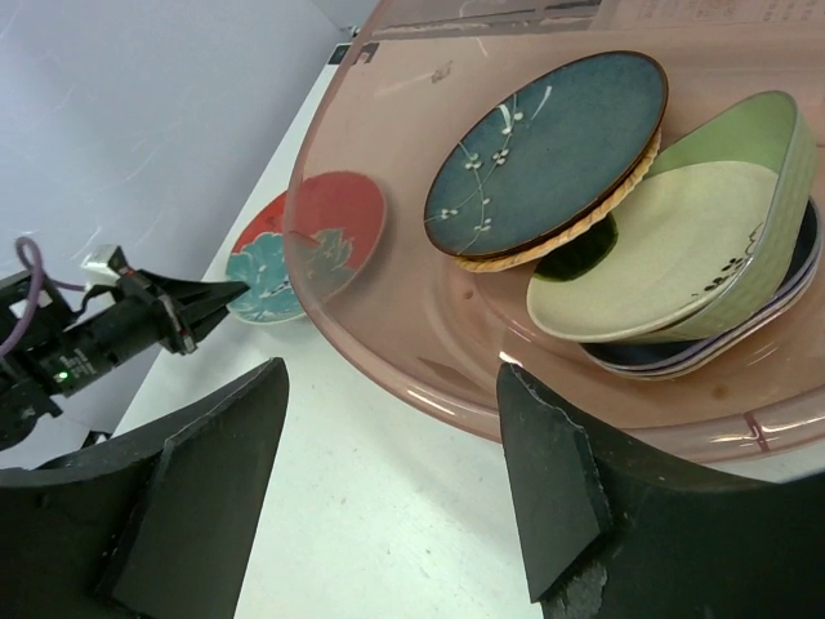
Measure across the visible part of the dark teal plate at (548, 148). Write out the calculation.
Physical span ≈ 20.5 cm
Edge pixels: (430, 241), (660, 68)
Span in pixels = √((660 − 430)² + (241 − 68)²) = 288 px
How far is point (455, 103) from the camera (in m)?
0.551
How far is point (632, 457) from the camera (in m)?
0.081
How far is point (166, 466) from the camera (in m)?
0.076
